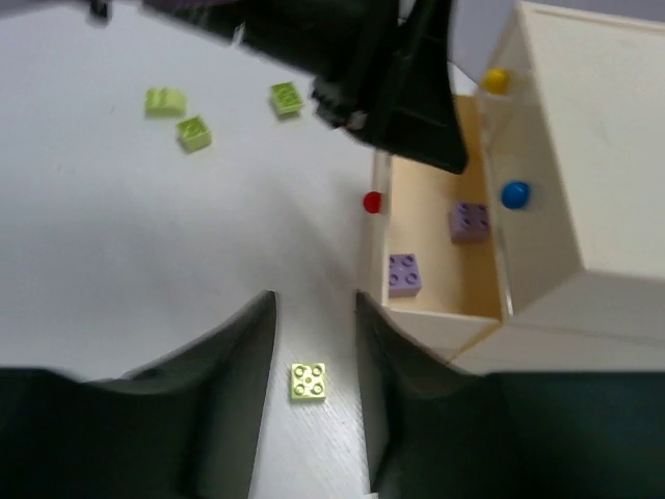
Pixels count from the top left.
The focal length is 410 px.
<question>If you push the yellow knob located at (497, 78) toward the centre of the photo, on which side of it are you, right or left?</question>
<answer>right</answer>
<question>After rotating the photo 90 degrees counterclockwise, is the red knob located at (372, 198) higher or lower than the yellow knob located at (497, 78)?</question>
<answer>lower</answer>
